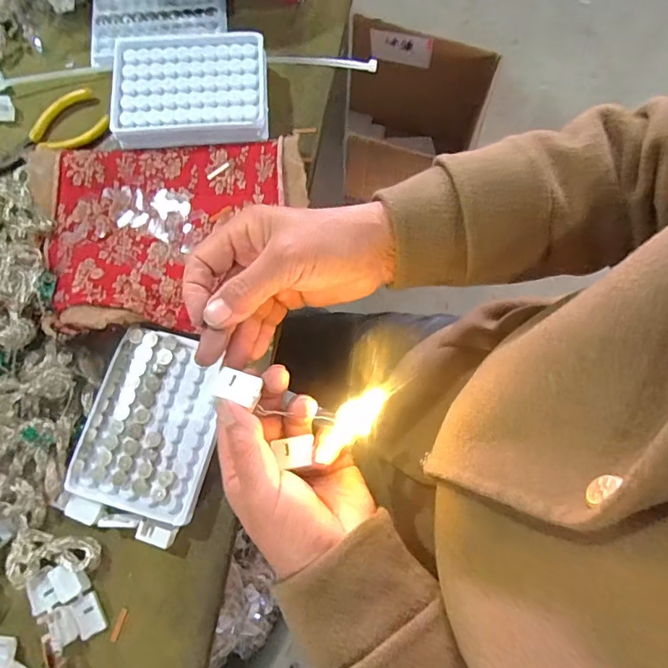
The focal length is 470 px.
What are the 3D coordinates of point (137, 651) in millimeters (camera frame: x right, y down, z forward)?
(-139, 225, 334)

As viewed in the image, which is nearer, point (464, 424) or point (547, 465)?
point (547, 465)

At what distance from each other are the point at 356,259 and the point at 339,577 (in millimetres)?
173

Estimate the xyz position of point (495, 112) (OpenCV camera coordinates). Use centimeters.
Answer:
(43.7, -60.0, 127.5)

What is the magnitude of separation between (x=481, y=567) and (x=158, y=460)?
23.1cm

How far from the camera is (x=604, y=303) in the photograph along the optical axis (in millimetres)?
198

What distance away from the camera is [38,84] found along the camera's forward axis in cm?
43.7

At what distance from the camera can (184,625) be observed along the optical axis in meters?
0.339

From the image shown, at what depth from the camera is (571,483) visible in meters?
0.201

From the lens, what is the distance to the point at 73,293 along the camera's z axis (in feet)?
1.173

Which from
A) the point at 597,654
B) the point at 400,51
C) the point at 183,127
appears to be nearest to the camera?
the point at 597,654

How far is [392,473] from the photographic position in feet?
1.259

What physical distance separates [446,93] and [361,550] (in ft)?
3.458

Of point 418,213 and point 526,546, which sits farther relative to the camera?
point 418,213

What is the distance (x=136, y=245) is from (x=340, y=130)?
1.748ft

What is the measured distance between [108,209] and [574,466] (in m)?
0.387

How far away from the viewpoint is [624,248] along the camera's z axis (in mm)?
308

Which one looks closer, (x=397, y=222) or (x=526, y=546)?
(x=526, y=546)

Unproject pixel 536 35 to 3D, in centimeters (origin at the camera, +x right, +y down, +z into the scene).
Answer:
(56.4, -83.3, 131.5)

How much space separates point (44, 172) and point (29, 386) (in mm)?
186

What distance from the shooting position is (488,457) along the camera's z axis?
22.9cm

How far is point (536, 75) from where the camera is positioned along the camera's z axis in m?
1.272

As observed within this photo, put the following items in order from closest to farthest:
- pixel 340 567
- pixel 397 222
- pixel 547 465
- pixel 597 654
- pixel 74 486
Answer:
pixel 597 654
pixel 547 465
pixel 340 567
pixel 397 222
pixel 74 486
